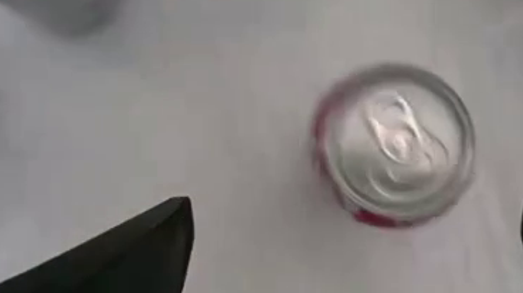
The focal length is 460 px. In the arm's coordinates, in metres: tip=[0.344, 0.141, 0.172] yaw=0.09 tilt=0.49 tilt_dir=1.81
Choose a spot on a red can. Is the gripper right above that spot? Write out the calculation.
Red can: at (396, 146)
Spot straight below the gripper: (363, 214)
Offset right in the picture ≈ 0.011 m
Offset up in the picture ≈ 0.024 m
Picture right, in the arm's axes = (cos(yaw), sin(yaw)) = (cos(0.09), sin(0.09)) = (0.996, 0.090)
Picture up, in the arm's axes = (-sin(yaw), cos(yaw)) = (-0.090, 0.996)
Move = offset right * picture right + offset up * picture up = 0.011 * (0.996, 0.090) + 0.024 * (-0.090, 0.996) = (0.009, 0.025) m
Goal = tip + move = (0.344, 0.141) + (0.009, 0.025) = (0.353, 0.166) m
Length of the move = sqrt(0.009^2 + 0.025^2) = 0.027 m
Lined up (within 0.02 m)? 0.027 >= 0.02, so no
